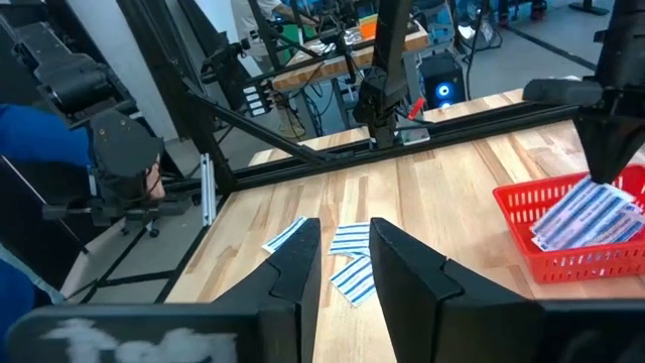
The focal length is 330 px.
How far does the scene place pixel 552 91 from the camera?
11.34 inches

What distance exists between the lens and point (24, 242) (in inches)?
86.48

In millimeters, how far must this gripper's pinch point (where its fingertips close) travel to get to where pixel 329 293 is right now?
334

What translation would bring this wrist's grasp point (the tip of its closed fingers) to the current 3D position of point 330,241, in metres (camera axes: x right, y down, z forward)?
(0.006, 0.077, 0.393)

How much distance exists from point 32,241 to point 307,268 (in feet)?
9.817

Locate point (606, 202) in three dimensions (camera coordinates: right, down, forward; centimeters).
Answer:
(29.1, 2.4, 32.9)

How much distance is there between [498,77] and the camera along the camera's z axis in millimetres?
3001

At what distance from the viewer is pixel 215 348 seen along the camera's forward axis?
0.036 metres

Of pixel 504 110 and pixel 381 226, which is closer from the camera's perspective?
pixel 381 226

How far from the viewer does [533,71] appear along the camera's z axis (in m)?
2.879

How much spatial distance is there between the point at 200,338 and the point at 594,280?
41.1 cm

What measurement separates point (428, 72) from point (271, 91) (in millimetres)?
1103

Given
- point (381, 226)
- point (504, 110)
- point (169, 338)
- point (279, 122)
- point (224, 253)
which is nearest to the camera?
point (169, 338)

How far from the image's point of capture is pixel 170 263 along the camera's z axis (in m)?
2.172

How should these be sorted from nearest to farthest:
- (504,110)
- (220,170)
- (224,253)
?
(224,253), (504,110), (220,170)

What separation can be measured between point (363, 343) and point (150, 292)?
200.7 centimetres

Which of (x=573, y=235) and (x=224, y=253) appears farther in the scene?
(x=224, y=253)

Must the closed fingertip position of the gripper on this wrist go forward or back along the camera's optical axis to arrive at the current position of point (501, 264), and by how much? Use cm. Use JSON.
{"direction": "forward", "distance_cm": 26.3}

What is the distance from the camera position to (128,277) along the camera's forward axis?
2189 mm

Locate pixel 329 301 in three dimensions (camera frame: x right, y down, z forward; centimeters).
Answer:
(1.2, 15.2, 40.7)

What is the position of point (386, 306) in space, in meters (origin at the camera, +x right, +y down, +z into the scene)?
(0.018, 0.034, 0.089)

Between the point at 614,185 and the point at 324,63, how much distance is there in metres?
1.510

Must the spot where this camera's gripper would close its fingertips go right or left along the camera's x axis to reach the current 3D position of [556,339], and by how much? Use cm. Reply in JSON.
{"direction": "right", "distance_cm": 1.6}

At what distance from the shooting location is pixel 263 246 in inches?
21.54

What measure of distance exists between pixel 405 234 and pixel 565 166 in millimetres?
506

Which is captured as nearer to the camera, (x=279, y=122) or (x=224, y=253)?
(x=224, y=253)

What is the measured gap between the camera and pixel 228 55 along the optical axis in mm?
1878
